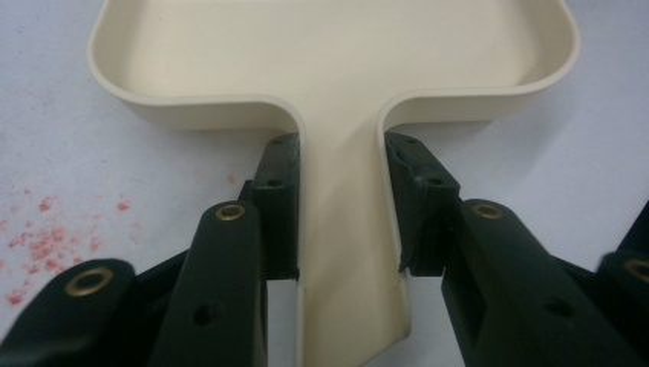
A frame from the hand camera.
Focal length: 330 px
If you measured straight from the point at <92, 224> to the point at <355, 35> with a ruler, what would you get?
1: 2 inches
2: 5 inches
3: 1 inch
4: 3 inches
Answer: 2
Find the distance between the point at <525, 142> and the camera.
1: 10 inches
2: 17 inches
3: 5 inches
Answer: 3
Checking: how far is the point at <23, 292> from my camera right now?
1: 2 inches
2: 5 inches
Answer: 2
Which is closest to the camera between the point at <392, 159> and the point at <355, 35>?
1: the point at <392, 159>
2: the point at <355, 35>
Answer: 1
